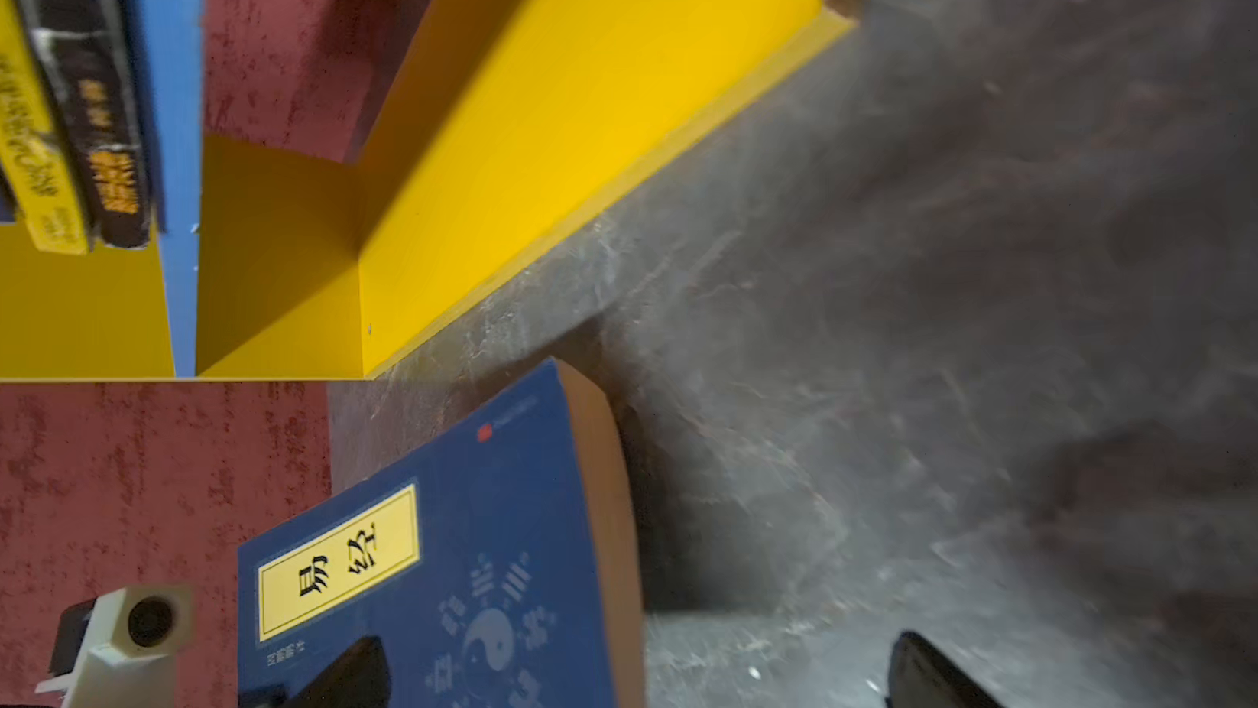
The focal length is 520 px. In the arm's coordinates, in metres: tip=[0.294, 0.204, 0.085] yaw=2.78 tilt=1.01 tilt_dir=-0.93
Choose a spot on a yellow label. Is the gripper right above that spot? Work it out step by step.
Yellow label: at (340, 563)
Going straight down, the gripper lands at: (842, 576)
Offset right in the picture ~ -0.168 m
Offset up in the picture ~ -0.022 m (measured parallel to the ground, though from here the point appears above the landing spot)
Picture right, in the arm's axes = (cos(yaw), sin(yaw)) = (cos(2.78), sin(2.78)) = (-0.935, 0.354)
Picture up, in the arm's axes = (-sin(yaw), cos(yaw)) = (-0.354, -0.935)
Move = offset right * picture right + offset up * picture up = -0.168 * (-0.935, 0.354) + (-0.022) * (-0.354, -0.935) = (0.165, -0.039) m
Goal = tip + move = (0.294, 0.204) + (0.165, -0.039) = (0.459, 0.165) m
Distance to move = sqrt(0.165**2 + (-0.039)**2) = 0.170 m
Lined up (within 0.02 m)? 0.170 >= 0.02, so no
